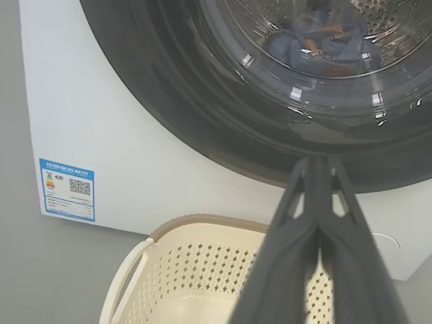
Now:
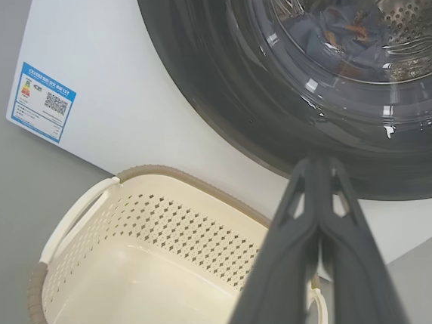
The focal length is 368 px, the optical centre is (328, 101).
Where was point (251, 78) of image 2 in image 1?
[241, 107]
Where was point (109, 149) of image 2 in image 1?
[141, 213]
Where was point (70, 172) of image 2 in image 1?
[112, 245]
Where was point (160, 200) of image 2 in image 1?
[199, 247]
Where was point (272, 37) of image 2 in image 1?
[245, 60]
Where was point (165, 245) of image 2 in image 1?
[218, 288]
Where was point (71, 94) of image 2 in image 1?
[90, 174]
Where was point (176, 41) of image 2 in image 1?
[160, 96]
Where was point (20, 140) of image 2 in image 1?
[59, 229]
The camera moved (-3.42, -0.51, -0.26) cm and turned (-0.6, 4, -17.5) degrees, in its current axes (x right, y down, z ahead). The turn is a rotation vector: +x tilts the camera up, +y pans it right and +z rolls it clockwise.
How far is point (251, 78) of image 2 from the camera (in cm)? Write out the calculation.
Match in image 1: (241, 107)
Lens distortion: small
Without the rotation = (241, 107) rotated by (0.6, -4, 17.5) degrees = (217, 72)
Parallax in x = 217 - 251 = -34 px
Pixels from centre = 217 - 328 = -111 px
Depth = (focal length * move right - pixels from centre * move ahead) / parallax = (368 * (-3.42) - (-111) * (-0.26)) / (-34) = (-1258.56 - 28.86) / (-34) = -1287.42 / (-34) = 37.9 cm
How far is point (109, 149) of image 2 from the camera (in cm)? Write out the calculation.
Match in image 1: (141, 213)
Lens distortion: small
Without the rotation = (141, 213) rotated by (0.6, -4, 17.5) degrees = (82, 146)
Parallax in x = 82 - 109 = -27 px
Pixels from centre = 82 - 328 = -246 px
Depth = (focal length * move right - pixels from centre * move ahead) / parallax = (368 * (-3.42) - (-246) * (-0.26)) / (-27) = (-1258.56 - 63.96) / (-27) = -1322.52 / (-27) = 49.0 cm
